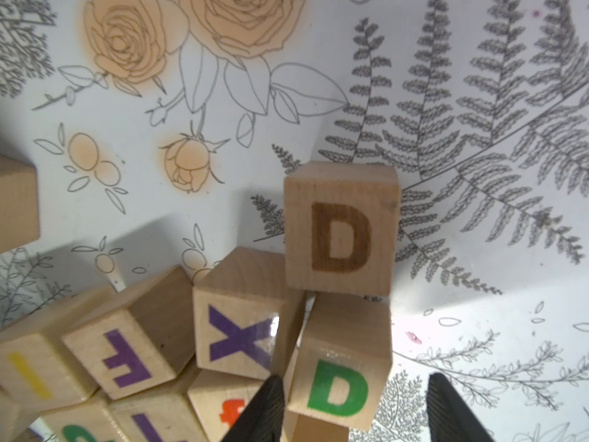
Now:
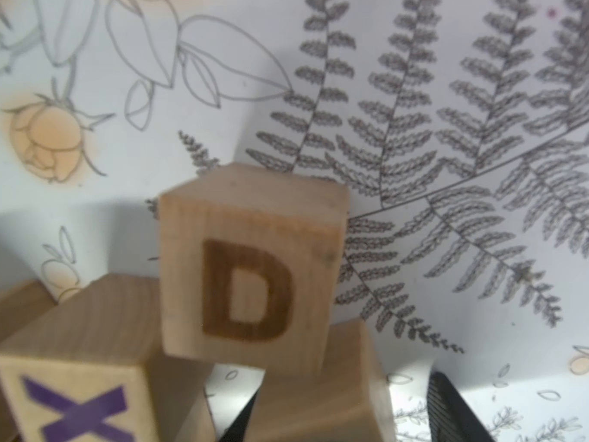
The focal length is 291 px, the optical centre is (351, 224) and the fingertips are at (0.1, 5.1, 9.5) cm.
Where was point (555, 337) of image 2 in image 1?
[581, 273]
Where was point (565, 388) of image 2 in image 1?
out of view
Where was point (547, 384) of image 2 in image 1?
[580, 317]
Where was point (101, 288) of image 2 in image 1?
[238, 254]
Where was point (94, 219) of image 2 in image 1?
[217, 215]
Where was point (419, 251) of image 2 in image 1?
[454, 211]
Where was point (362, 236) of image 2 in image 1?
[408, 204]
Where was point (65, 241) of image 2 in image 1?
[197, 234]
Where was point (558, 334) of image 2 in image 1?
[583, 270]
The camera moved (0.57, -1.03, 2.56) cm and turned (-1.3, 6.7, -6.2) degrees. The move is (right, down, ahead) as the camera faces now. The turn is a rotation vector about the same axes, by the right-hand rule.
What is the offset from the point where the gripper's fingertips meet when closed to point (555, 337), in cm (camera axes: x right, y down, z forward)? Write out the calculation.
Same point in image 1: (581, 273)
Lens distortion: small
Corrected for the turn = (581, 273) rotated by (1.3, -6.7, 6.2) degrees = (524, 283)
Shift in y = 283 − 337 = -54 px
Pixels from centre = 283 − 224 = 59 px
Depth = (focal length × move down − pixels from centre × move ahead) ÷ shift = (291 × (-1.03) − 59 × 2.56) ÷ (-54) = (-299.73 − 151.04) ÷ (-54) = -450.77 ÷ (-54) = 8.3 cm
Right of the camera ≈ 5.9 cm
Down from the camera ≈ 3.0 cm
From the fingertips = (right, down, depth) − fingertips = (5.9, 3.0, 8.3) − (0.1, 5.1, 9.5) = (5.8, -2.1, -1.2) cm
Would the fingertips close on that exact spot? no
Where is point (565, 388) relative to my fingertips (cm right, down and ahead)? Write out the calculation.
Same point in image 1: out of view, so can't triangulate
Depth ≈ 9.7 cm
Right of the camera ≈ 7.1 cm
Down from the camera ≈ 5.1 cm
From the fingertips = (right, down, depth) − fingertips = (7.1, 5.1, 9.7) − (0.1, 5.1, 9.5) = (7.0, 0.0, 0.2) cm
Would the fingertips close on that exact spot? no
